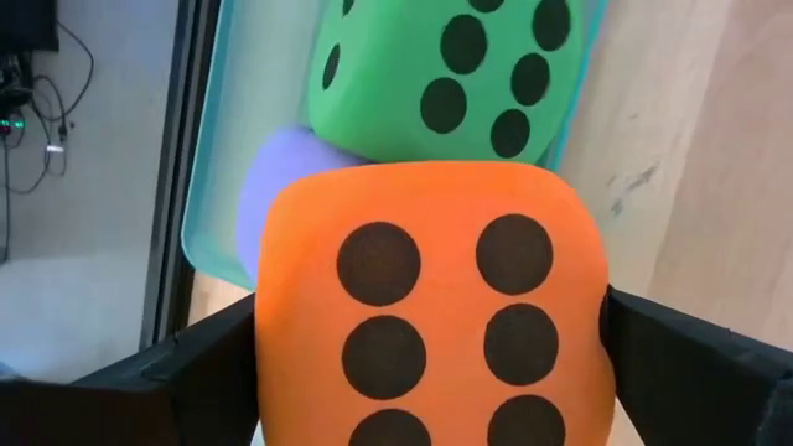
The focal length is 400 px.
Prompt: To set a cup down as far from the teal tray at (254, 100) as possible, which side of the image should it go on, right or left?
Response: right

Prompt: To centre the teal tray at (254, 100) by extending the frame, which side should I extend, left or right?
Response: left

